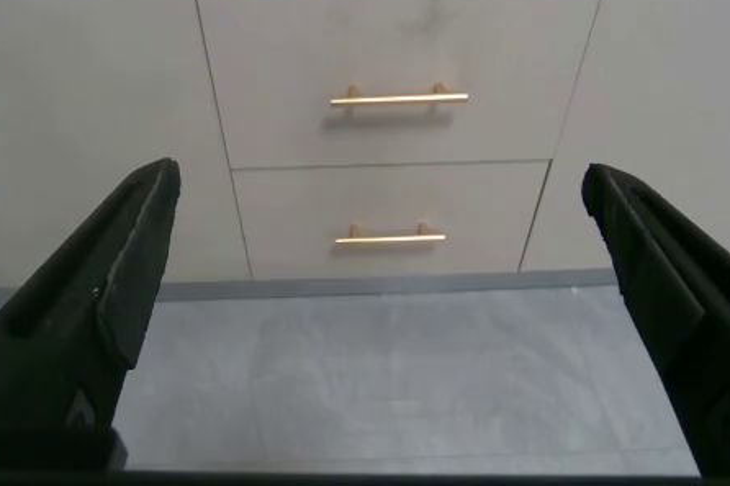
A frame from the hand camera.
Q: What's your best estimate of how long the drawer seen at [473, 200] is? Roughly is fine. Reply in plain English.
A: In real life, the drawer seen at [473, 200] is about 41 cm long.
